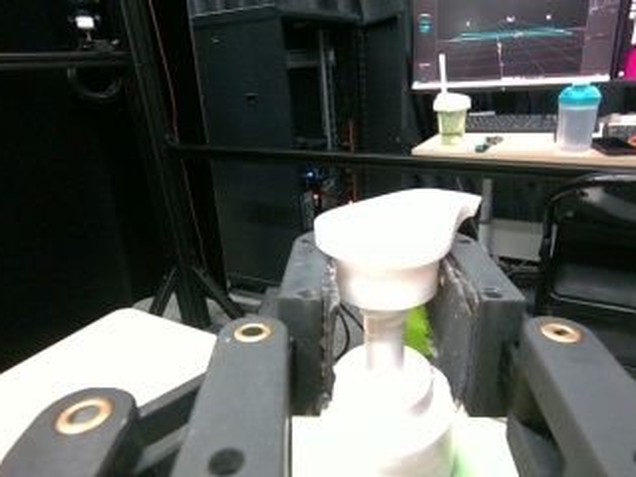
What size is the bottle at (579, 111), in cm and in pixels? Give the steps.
Physical size ~ 15.4 cm
Endpoints: (576, 152), (581, 85)
Apparent size = sqrt((581 - 576)**2 + (152 - 85)**2) = 67 px
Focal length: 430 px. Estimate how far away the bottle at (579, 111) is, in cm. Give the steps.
Depth = focal length * physical size / apparent size = 430 * 15.4 / 67 = 98.8 cm
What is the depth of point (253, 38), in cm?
144.9
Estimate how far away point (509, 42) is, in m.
1.32
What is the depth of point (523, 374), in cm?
7.1
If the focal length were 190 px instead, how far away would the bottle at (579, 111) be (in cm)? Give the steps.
Depth = focal length * physical size / apparent size = 190 * 15.4 / 67 = 43.7 cm
